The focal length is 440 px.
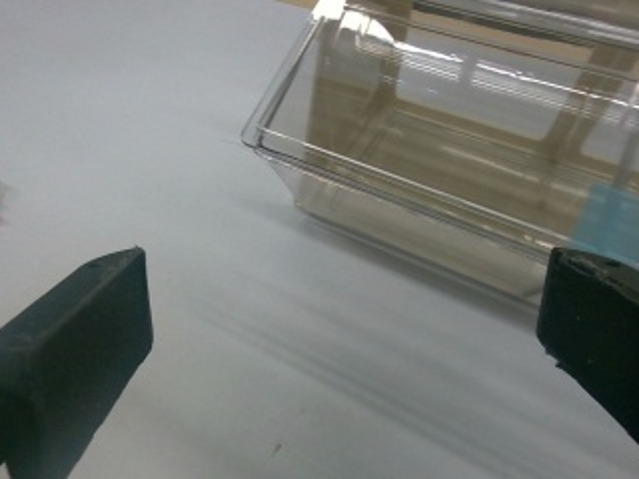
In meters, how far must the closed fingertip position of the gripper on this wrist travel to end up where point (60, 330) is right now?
0.07

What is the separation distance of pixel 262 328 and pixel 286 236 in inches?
2.35

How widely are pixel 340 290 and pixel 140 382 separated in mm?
105

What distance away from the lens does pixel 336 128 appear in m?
0.25

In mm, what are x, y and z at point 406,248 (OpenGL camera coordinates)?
(47, -5, -241)

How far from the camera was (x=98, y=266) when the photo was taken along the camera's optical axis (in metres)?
0.08

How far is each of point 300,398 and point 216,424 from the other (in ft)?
0.12

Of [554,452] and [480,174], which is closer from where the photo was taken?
[554,452]

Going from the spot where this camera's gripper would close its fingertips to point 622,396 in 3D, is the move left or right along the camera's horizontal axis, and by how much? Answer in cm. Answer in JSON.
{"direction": "right", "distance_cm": 4.7}

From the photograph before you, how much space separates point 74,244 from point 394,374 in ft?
0.61

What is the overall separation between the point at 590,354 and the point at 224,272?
181 mm

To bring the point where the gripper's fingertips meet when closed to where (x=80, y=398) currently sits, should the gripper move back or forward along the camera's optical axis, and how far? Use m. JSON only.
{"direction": "back", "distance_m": 0.046}

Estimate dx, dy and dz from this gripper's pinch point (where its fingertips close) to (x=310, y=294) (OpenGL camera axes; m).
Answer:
(-0.009, -0.022, -0.114)

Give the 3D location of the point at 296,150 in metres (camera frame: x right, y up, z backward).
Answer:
(-0.009, 0.035, -0.171)

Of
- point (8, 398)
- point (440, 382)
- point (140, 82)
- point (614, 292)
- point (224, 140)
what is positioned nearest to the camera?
point (8, 398)

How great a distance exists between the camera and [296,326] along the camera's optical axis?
0.21 metres

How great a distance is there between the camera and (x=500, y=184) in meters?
0.28

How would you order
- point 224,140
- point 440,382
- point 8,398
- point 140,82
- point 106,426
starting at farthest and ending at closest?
point 140,82 → point 224,140 → point 440,382 → point 106,426 → point 8,398

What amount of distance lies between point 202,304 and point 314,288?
0.06m

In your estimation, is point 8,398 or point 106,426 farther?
point 106,426

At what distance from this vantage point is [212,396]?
7.49 inches

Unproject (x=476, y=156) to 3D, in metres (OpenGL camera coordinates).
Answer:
(0.103, 0.055, -0.291)

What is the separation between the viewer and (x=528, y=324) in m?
0.22

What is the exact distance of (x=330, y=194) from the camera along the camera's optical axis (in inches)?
8.85

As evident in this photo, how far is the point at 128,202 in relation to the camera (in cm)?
26.3

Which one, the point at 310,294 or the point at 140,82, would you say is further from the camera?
the point at 140,82

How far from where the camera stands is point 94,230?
24.7 centimetres
